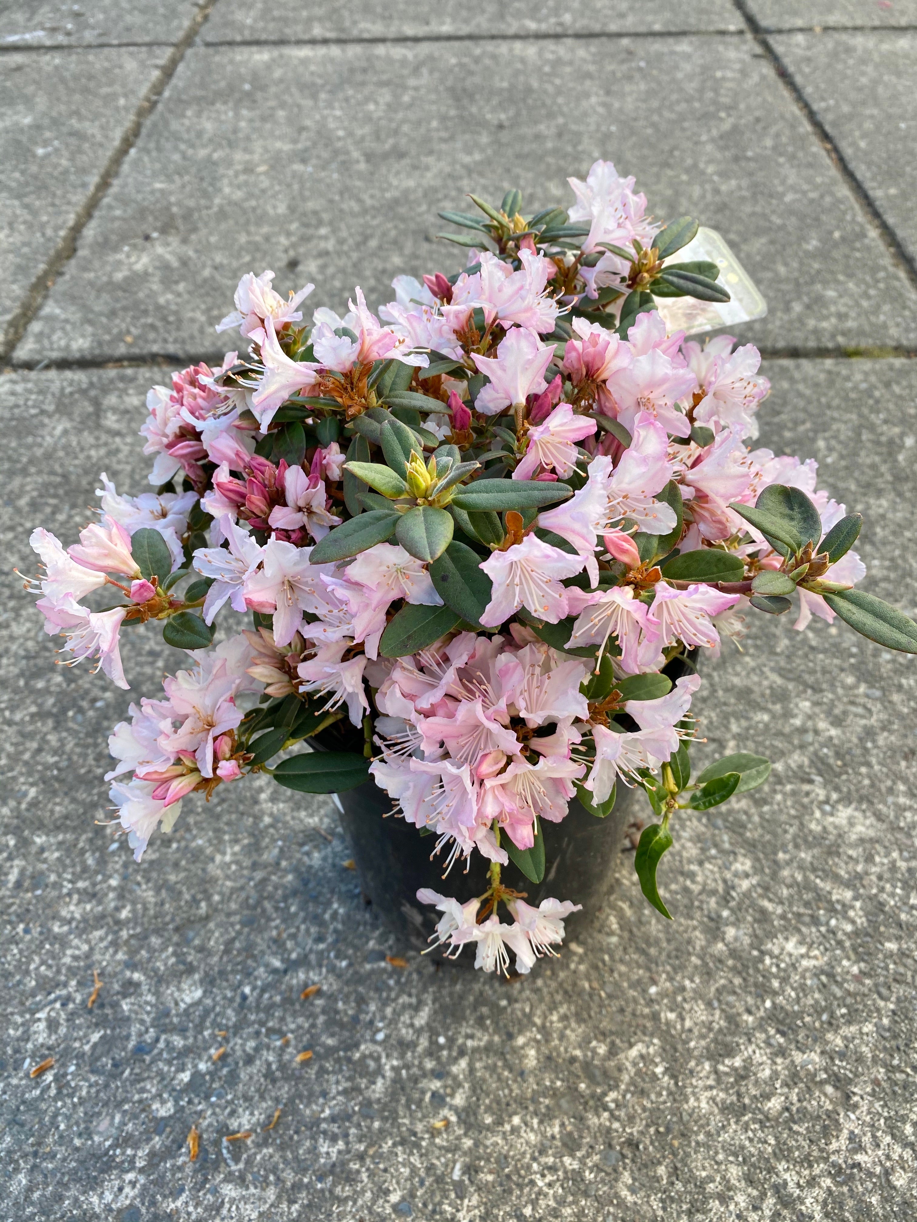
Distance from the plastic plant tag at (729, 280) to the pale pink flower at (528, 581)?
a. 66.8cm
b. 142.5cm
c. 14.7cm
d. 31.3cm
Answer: d.
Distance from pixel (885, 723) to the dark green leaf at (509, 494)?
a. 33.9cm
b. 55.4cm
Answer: b.
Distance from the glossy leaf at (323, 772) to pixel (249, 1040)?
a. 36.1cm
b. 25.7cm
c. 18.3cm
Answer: b.
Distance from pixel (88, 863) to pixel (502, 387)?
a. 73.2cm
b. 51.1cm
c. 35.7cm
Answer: b.
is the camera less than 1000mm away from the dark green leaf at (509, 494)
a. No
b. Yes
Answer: b.
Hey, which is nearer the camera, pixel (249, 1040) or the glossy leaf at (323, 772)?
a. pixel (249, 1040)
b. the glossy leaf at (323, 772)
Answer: b.
